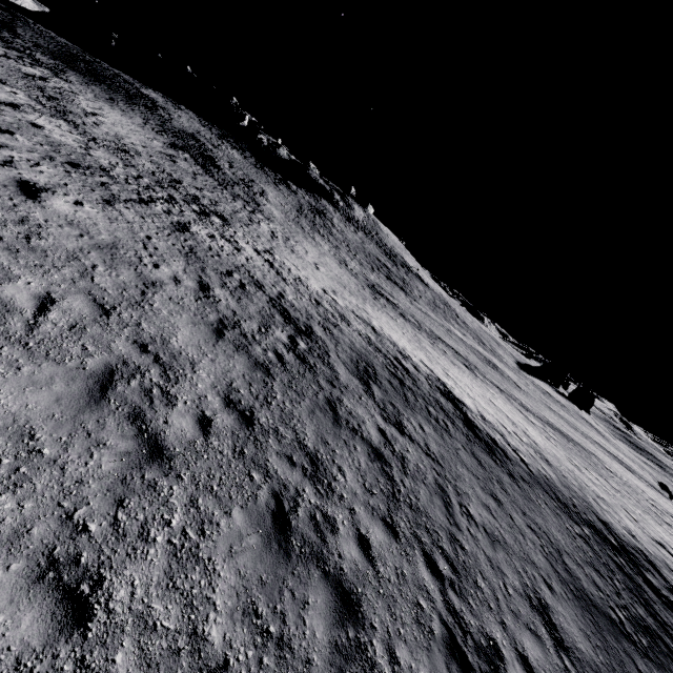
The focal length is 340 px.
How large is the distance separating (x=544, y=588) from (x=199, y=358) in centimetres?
1104

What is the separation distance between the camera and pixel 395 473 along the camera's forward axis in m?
9.37

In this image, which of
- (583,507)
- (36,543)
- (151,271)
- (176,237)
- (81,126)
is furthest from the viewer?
(81,126)

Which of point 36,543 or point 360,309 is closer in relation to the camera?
point 36,543

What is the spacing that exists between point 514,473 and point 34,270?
56.9 feet

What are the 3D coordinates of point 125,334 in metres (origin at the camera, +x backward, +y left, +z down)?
(-7.50, 4.70, -0.04)

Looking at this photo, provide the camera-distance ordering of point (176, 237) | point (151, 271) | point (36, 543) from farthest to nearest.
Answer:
point (176, 237) > point (151, 271) > point (36, 543)

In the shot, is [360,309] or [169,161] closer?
[360,309]

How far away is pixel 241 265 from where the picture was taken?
16.1 m

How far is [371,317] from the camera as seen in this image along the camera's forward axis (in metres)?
24.9

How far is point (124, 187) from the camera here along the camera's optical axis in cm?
1577

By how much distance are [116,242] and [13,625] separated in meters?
9.87

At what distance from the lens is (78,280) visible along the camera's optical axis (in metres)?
8.03

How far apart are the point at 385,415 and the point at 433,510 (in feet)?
11.4

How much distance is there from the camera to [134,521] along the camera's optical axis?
15.8ft

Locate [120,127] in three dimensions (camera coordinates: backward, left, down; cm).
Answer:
(-2994, 1923, -1857)

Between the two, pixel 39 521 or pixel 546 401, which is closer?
pixel 39 521

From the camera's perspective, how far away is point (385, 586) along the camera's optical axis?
6402 millimetres

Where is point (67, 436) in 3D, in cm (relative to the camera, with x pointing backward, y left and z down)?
(-515, 411, 154)

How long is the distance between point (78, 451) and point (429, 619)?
22.5 feet

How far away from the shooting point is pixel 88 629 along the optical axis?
3764mm

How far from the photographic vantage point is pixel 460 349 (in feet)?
132

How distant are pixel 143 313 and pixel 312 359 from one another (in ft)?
18.3
